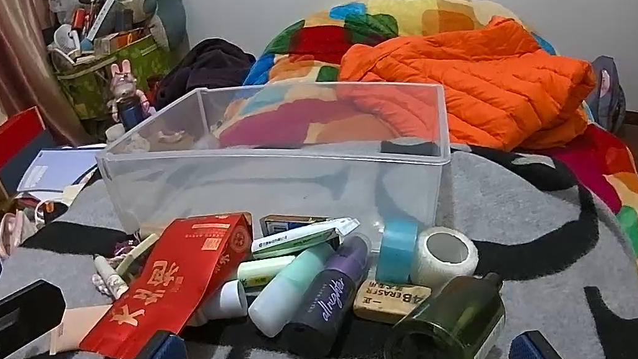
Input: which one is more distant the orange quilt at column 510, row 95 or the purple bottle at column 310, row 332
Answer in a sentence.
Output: From the camera's viewpoint, the farther of the orange quilt at column 510, row 95 and the purple bottle at column 310, row 332 is the orange quilt.
